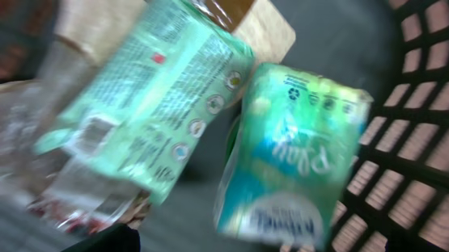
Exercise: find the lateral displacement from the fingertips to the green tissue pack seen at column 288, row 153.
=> 0.5 in to the right.
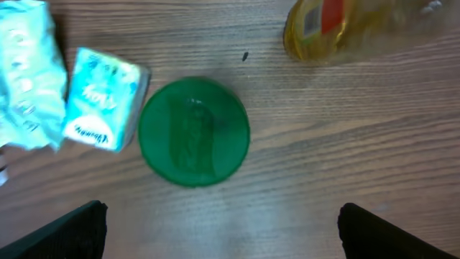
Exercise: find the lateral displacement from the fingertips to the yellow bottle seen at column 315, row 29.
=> 2.1 in to the right.
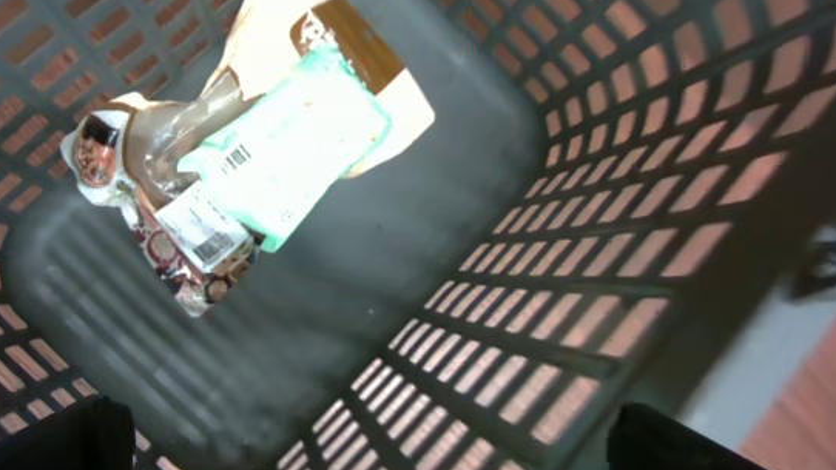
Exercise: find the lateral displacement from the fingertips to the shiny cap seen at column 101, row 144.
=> 6.3 in to the left.
